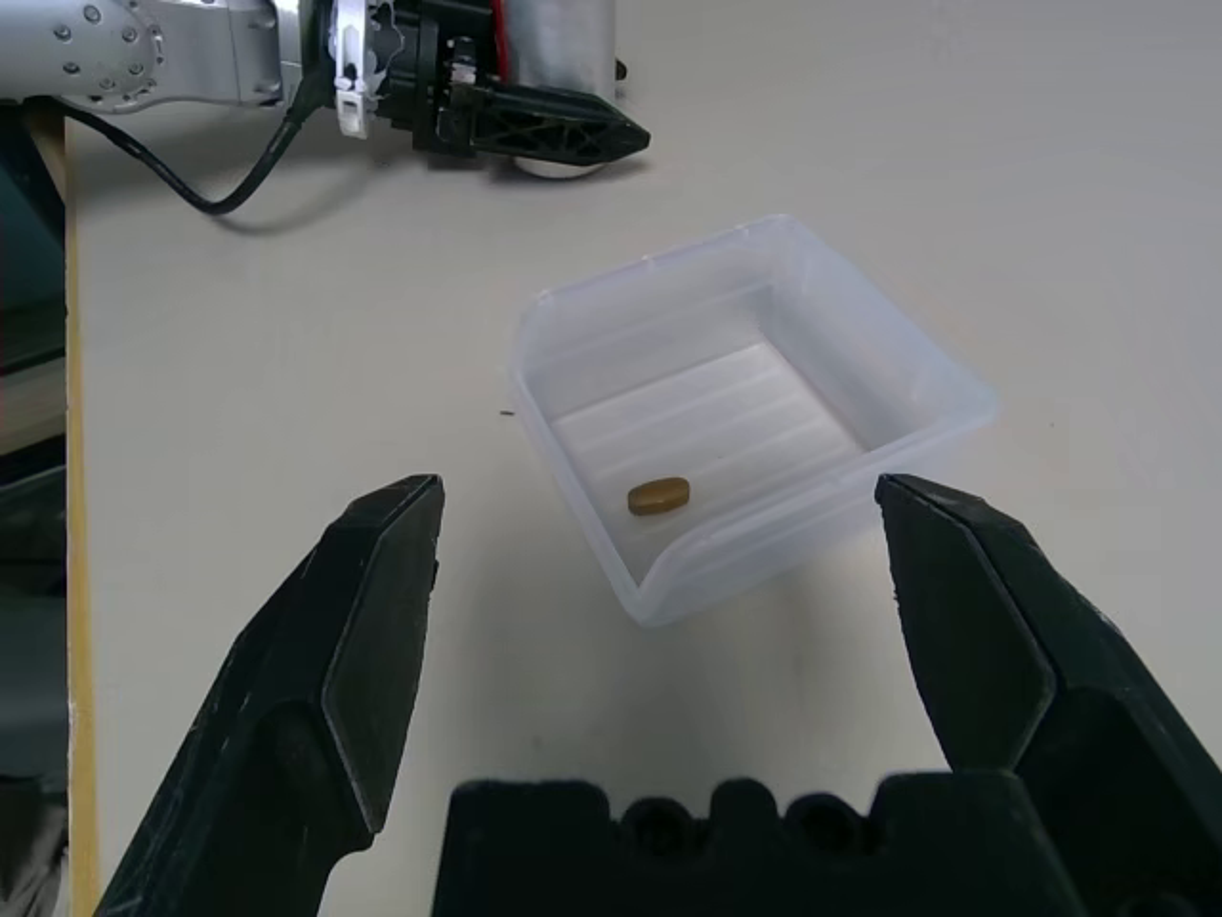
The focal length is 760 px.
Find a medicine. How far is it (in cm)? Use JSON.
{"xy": [657, 497], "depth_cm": 21.2}
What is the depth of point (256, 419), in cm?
24.4
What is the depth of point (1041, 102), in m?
0.35
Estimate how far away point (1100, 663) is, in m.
0.08
